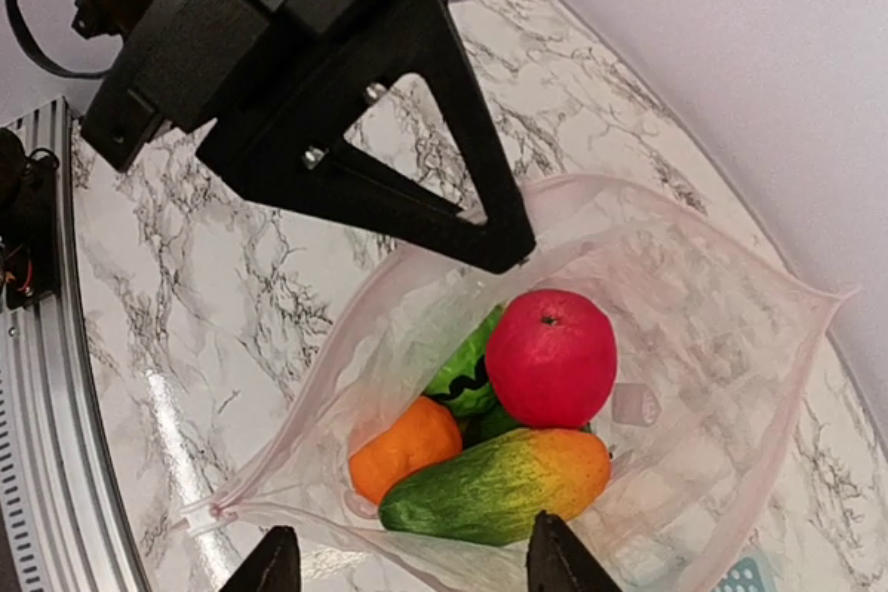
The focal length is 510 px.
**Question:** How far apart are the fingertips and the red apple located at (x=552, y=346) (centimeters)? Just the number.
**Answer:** 16.9

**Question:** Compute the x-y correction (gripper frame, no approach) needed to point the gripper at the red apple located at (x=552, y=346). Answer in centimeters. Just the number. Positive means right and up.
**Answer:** 7.3, -4.4

